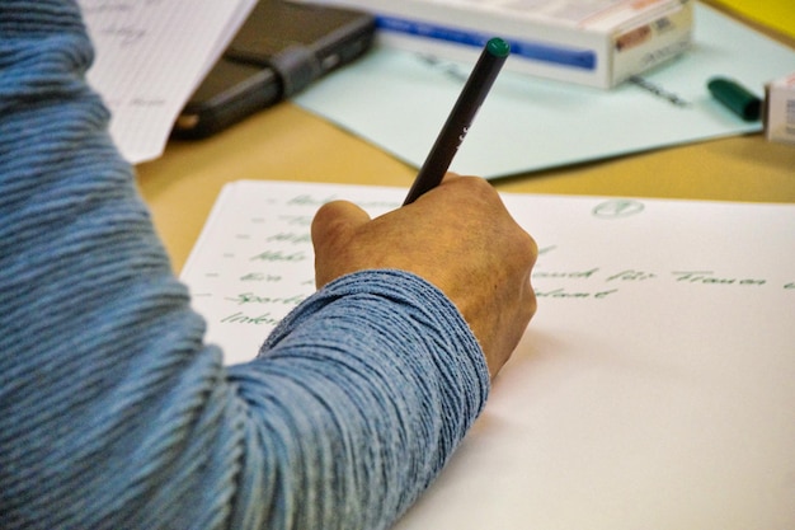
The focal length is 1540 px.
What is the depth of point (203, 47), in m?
0.946
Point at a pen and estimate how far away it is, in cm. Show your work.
Location: (460, 118)
Opposite edges: (409, 203), (502, 40)
Apparent span = √((502 − 409)² + (203 − 40)²) = 188 px
Actual span ≈ 8.4 cm
Distance = focal length × actual span ÷ apparent span = 1540 × 8.4 ÷ 188 = 68.8 cm
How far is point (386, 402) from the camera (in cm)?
55.7
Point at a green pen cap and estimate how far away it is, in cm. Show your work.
Location: (735, 98)
Opposite edges: (710, 80), (760, 113)
Apparent span = √((760 − 710)² + (113 − 80)²) = 60 px
Actual span ≈ 3.4 cm
Distance = focal length × actual span ÷ apparent span = 1540 × 3.4 ÷ 60 = 87.3 cm
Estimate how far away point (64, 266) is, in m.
0.499
